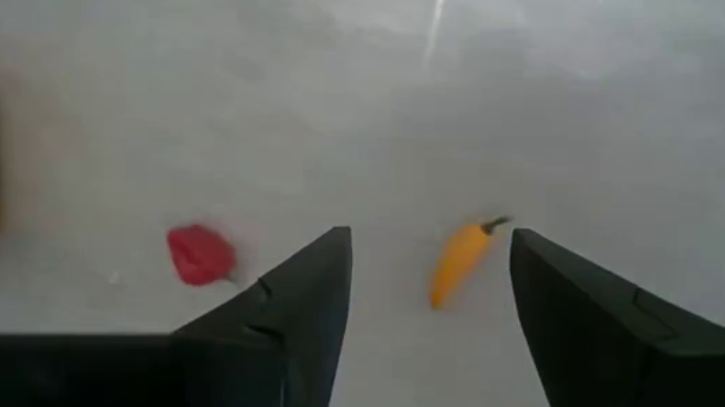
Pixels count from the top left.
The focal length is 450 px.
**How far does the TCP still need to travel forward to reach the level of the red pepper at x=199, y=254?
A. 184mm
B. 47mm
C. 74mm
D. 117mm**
D

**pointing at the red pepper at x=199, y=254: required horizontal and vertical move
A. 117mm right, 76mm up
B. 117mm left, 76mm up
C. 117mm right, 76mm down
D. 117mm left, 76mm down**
D

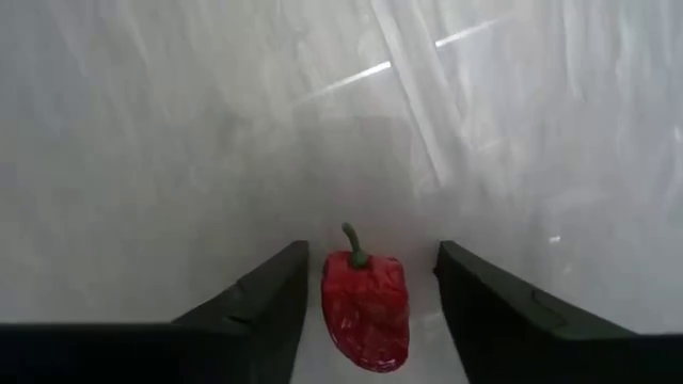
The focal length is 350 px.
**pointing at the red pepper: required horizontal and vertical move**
4mm left, 8mm down

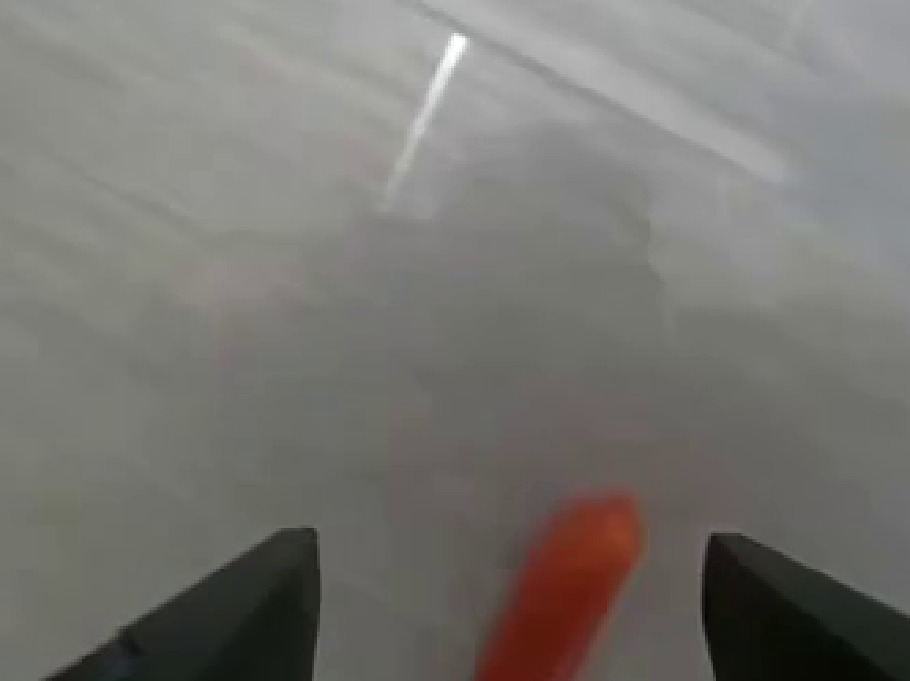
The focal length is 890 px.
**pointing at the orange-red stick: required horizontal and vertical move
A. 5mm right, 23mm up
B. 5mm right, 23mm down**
B

